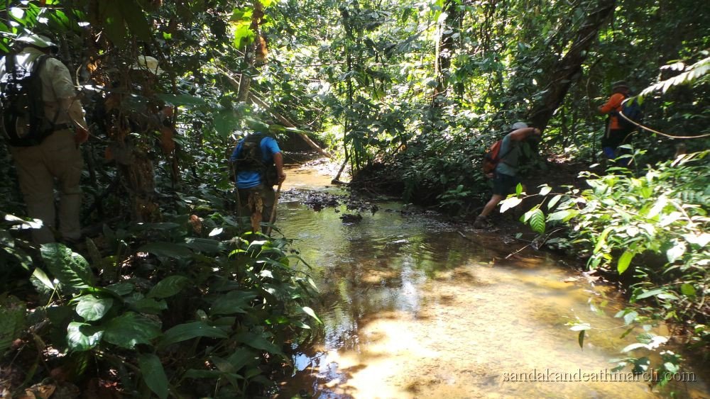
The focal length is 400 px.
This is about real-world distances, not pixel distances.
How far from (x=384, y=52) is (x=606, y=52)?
404 cm

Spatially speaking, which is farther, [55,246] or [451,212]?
[451,212]

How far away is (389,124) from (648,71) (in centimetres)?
457

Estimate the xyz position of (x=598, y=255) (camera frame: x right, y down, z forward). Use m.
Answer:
(2.04, 0.47, 3.38)

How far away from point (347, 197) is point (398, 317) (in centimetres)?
626

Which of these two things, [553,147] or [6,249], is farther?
[553,147]

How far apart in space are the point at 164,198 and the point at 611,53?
23.1 ft

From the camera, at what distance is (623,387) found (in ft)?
8.74

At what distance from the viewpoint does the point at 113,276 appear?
2625 millimetres

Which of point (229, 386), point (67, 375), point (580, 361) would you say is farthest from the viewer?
point (580, 361)

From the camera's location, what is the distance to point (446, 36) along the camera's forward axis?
8.66m

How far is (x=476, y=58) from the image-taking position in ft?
24.4

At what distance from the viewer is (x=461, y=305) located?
393cm

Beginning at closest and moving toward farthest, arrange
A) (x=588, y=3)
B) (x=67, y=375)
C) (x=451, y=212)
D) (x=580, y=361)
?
1. (x=67, y=375)
2. (x=580, y=361)
3. (x=588, y=3)
4. (x=451, y=212)

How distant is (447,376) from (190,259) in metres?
2.07

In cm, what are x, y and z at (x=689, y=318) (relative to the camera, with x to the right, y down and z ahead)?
(253, 90, 306)

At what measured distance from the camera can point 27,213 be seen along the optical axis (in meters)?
3.49

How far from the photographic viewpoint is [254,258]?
326cm

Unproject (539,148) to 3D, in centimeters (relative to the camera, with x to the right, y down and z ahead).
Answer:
(362, -100, 791)

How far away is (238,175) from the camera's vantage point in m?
4.91

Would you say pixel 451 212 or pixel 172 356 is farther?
pixel 451 212

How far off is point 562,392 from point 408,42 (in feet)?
21.8

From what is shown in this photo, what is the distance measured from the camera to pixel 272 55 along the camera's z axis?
801 cm
